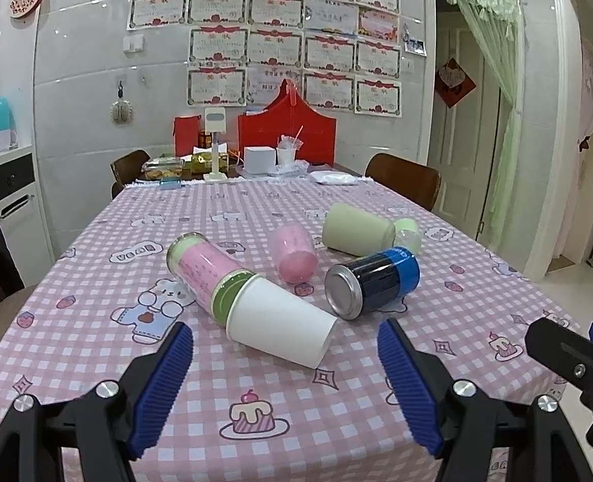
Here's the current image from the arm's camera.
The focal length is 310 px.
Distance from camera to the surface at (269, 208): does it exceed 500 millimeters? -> Yes
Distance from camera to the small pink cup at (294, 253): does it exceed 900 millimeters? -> No
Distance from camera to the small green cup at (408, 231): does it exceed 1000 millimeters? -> No
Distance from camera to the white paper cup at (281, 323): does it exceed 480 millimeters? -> No
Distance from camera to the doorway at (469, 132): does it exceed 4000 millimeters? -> No
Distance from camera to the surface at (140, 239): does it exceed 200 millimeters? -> Yes
